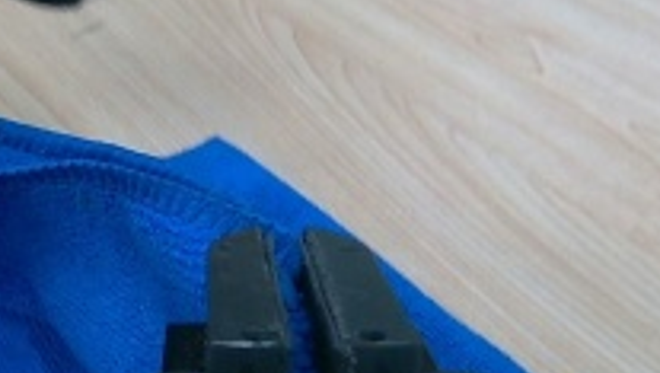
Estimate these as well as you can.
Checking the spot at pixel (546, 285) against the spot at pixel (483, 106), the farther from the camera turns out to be the spot at pixel (483, 106).
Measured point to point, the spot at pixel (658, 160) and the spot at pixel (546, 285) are 7 centimeters apart.
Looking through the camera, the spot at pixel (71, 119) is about 26 centimeters away.
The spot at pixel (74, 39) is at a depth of 29 centimeters.
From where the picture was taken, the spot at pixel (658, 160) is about 25 centimeters away.
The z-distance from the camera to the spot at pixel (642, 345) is 20 centimeters.
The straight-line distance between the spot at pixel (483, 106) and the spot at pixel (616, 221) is 6 centimeters.
